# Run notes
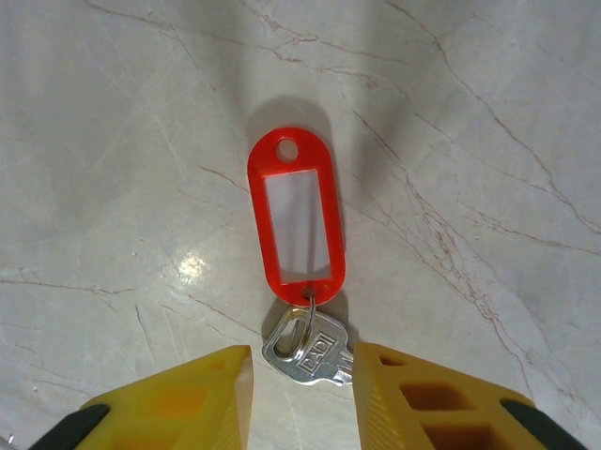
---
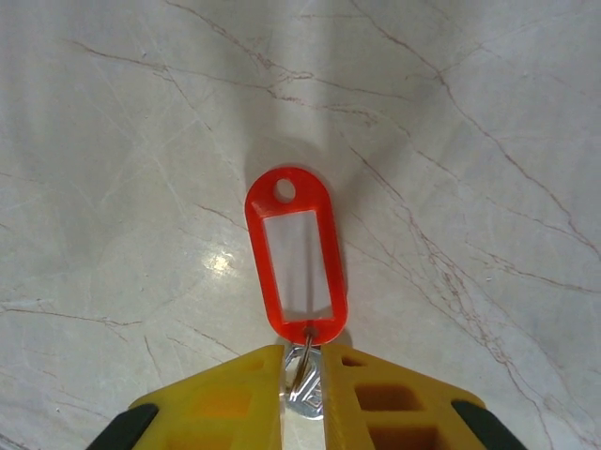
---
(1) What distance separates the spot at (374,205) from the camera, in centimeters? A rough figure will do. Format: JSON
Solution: {"estimate_cm": 9}
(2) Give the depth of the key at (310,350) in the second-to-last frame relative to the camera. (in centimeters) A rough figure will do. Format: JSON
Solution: {"estimate_cm": 11}
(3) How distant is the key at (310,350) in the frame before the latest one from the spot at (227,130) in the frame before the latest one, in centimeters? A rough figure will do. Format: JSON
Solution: {"estimate_cm": 7}
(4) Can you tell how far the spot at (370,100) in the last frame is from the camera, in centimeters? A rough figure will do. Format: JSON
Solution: {"estimate_cm": 8}
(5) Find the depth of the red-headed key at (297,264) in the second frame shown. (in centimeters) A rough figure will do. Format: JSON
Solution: {"estimate_cm": 10}
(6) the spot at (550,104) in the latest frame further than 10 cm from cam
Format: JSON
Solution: {"estimate": false}
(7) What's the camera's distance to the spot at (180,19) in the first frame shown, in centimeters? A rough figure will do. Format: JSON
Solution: {"estimate_cm": 9}
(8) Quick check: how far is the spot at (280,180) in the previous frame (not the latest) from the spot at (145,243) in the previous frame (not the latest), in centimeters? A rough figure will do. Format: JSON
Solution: {"estimate_cm": 4}
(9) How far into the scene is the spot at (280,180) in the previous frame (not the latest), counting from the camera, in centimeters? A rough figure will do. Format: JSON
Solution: {"estimate_cm": 10}
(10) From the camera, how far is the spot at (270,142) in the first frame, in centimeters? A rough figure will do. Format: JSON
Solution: {"estimate_cm": 10}
